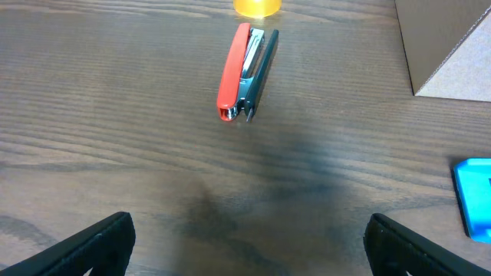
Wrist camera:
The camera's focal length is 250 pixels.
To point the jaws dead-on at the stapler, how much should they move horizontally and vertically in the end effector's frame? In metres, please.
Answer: You'd go 0.005 metres to the left and 0.020 metres up.
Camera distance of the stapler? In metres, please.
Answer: Around 0.204 metres.
